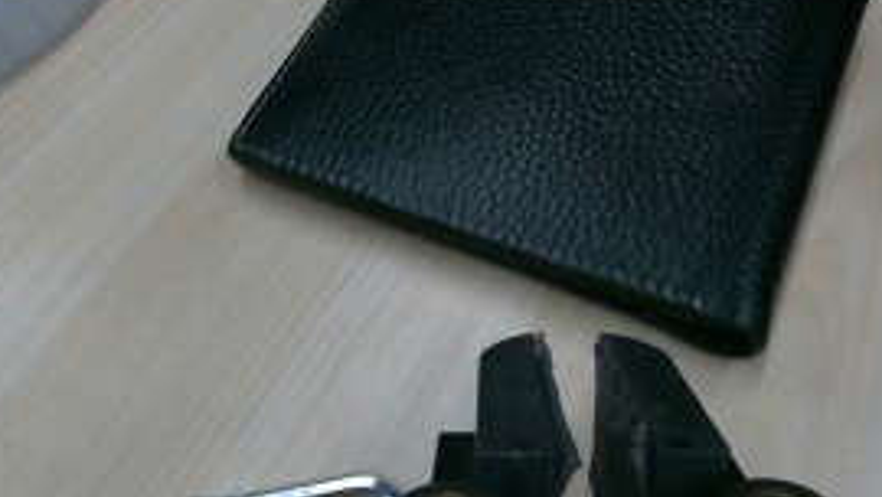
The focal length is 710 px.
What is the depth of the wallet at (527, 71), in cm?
15.5
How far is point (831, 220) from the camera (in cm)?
15.1
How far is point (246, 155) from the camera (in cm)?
14.6
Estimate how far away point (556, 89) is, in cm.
15.0
